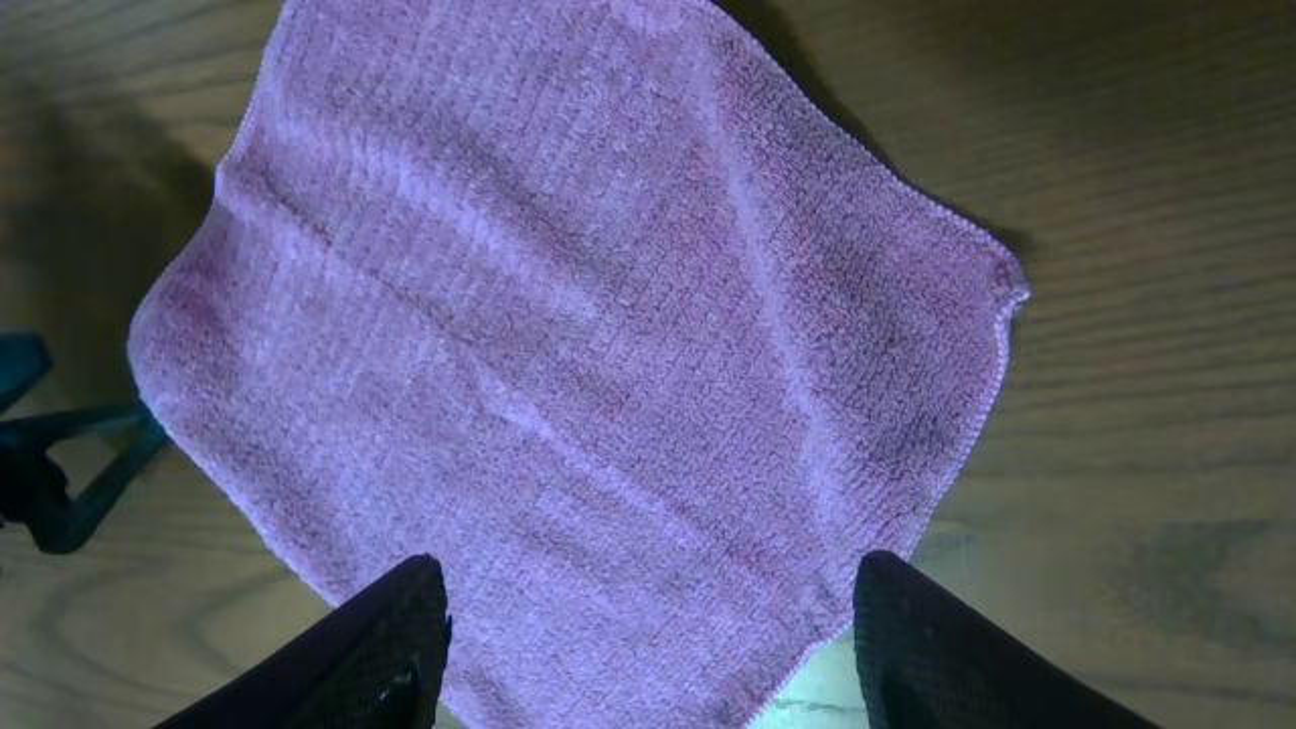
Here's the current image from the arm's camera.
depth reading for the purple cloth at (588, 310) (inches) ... 9.4
